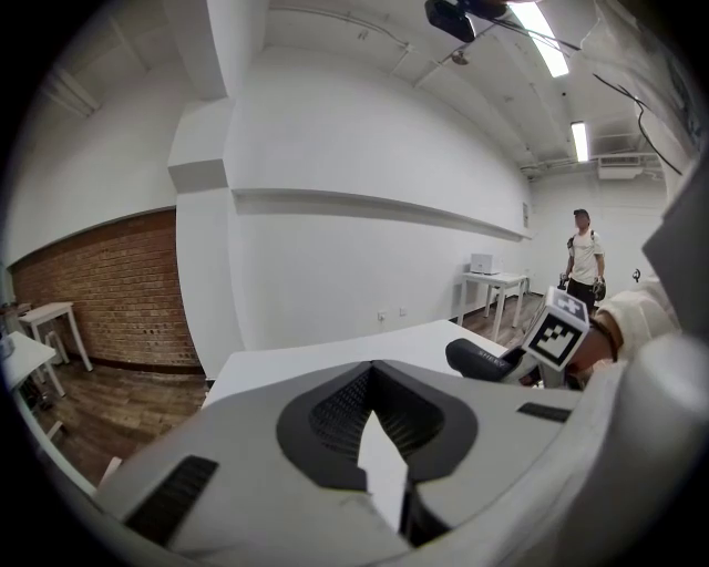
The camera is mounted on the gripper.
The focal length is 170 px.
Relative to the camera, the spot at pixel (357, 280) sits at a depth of 136 cm.
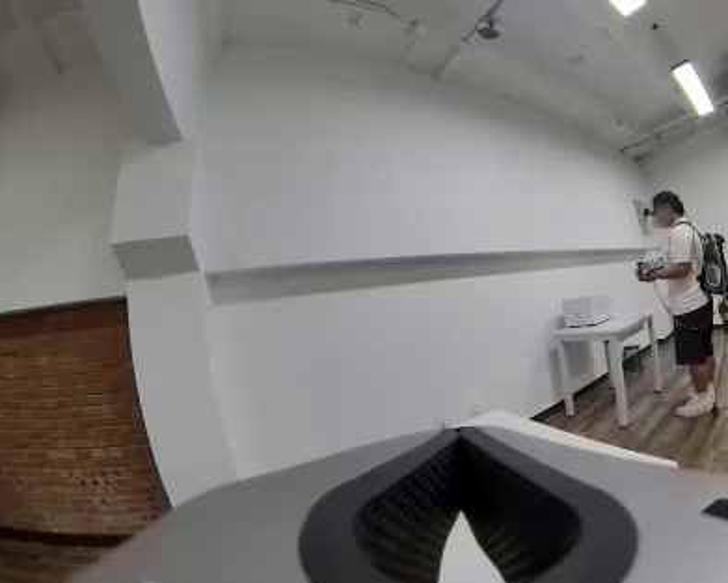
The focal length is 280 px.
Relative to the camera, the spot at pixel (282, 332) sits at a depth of 143 cm.
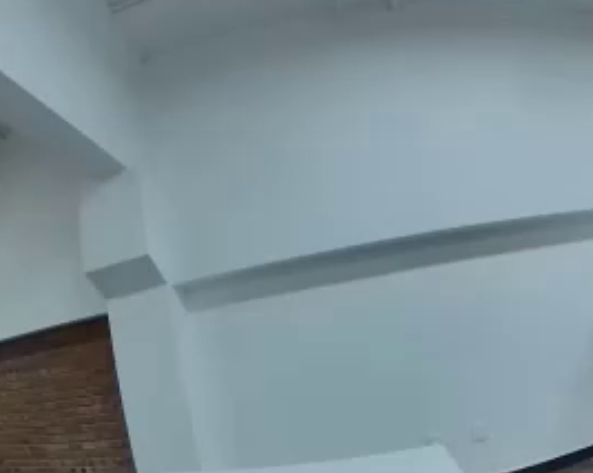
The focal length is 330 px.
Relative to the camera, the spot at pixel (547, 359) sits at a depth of 139 cm.
